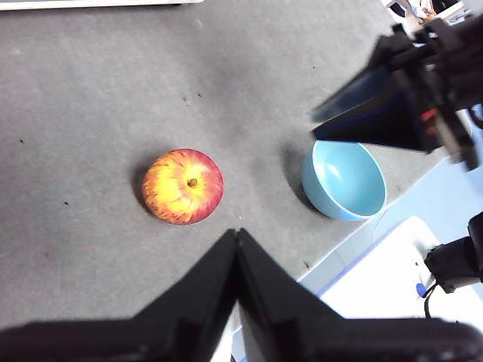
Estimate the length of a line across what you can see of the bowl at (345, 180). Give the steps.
Real span: about 11.5 cm
Edges: (301, 179), (385, 183)
Span in the image = sqrt((385 - 301)^2 + (183 - 179)^2) = 84 px
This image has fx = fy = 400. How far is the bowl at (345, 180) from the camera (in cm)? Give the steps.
Distance = focal length * real span / span in the image = 400 * 11.5 / 84 = 54.8 cm
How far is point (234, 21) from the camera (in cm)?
61.5
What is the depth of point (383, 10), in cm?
90.3
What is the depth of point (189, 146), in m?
0.466
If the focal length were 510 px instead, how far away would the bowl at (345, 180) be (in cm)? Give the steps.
Distance = focal length * real span / span in the image = 510 * 11.5 / 84 = 69.8 cm
